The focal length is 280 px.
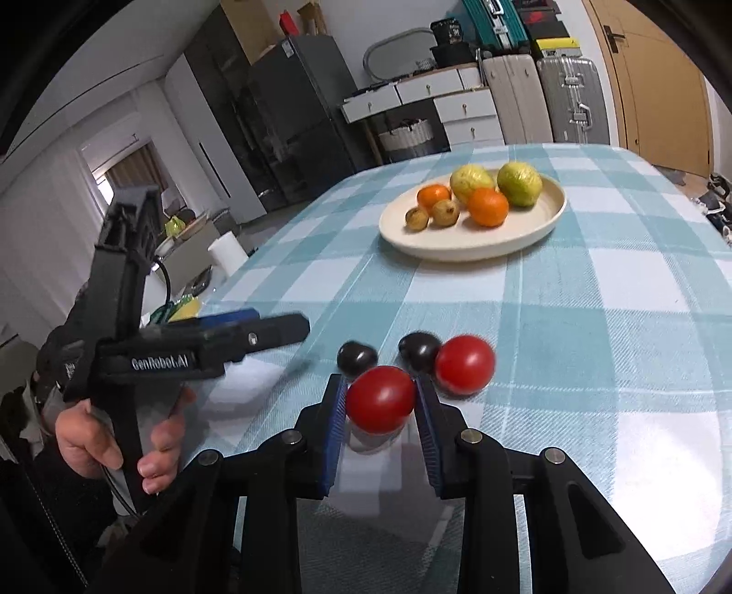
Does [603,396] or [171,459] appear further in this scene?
[171,459]

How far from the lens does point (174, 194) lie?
2918 mm

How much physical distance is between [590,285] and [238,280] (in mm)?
452

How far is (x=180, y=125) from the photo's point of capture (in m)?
2.198

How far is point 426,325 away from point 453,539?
13.8 cm

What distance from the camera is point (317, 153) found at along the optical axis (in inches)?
74.02

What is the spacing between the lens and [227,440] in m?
0.177

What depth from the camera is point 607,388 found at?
0.108m

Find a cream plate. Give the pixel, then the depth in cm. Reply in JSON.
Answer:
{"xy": [545, 224], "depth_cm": 18.0}

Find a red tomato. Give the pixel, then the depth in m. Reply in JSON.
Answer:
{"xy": [381, 399], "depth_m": 0.109}

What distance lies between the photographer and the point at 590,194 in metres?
0.240

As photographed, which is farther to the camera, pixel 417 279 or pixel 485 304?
pixel 417 279

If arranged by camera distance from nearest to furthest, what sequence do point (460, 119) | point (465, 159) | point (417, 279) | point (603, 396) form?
point (603, 396)
point (417, 279)
point (465, 159)
point (460, 119)

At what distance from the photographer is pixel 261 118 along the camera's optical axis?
6.279ft

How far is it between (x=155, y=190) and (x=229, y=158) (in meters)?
3.196

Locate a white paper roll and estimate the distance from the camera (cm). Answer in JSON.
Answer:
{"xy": [227, 251], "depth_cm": 57.7}

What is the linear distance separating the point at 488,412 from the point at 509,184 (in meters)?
0.223

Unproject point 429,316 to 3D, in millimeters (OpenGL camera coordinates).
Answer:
(36, 0, -198)

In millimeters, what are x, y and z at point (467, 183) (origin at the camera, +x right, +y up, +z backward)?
(93, 139, -261)

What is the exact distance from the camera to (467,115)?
4.176ft
